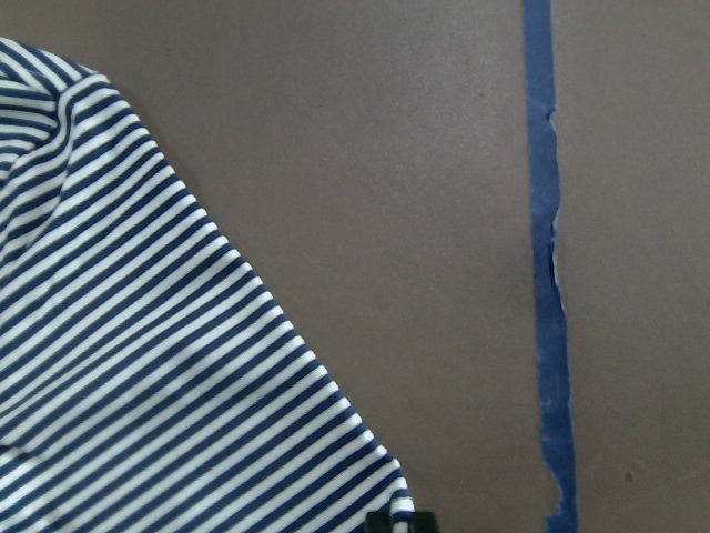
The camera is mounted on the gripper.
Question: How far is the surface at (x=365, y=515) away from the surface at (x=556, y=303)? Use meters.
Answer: 0.091 meters

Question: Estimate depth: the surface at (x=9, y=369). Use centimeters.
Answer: 17.1 centimeters

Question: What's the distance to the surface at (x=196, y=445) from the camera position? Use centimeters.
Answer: 16.5 centimeters

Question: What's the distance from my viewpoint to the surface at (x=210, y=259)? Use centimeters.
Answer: 17.5 centimeters

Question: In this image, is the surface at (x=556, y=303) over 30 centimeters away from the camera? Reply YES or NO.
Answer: NO

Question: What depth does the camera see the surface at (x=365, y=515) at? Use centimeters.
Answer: 15.8 centimeters

